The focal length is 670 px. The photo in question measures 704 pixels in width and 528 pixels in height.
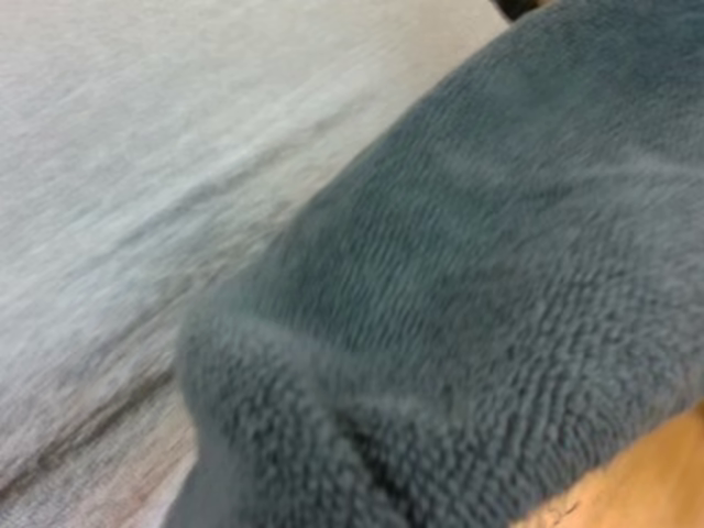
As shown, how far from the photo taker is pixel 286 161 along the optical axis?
40.7cm

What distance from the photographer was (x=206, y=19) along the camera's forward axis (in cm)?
41.1

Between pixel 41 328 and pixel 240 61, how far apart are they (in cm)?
19.9

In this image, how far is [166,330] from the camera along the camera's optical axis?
342 mm

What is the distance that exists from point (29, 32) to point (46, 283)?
0.139 meters

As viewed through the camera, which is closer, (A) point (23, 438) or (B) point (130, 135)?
(A) point (23, 438)

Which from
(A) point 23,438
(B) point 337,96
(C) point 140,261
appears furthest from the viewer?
(B) point 337,96

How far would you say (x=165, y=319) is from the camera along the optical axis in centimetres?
34.4

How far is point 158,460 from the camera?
32.3 centimetres

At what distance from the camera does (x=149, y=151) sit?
0.368 m

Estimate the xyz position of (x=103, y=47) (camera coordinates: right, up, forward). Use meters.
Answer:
(-0.145, 0.126, 0.374)

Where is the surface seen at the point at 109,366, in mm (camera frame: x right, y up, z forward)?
(-123, -44, 325)

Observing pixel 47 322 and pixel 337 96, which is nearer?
pixel 47 322

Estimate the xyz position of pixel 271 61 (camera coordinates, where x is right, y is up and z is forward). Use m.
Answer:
(-0.059, 0.135, 0.424)

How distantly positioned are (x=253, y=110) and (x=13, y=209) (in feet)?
0.482

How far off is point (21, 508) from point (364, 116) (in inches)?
11.74

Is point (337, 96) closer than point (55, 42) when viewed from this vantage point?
No

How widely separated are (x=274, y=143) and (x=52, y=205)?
0.430 ft

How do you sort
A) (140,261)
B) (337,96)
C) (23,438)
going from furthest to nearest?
(337,96), (140,261), (23,438)

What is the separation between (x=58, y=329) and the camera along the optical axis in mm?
320

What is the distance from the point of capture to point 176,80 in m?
0.389

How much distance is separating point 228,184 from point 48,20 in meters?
0.127

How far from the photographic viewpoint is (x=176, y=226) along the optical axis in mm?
362
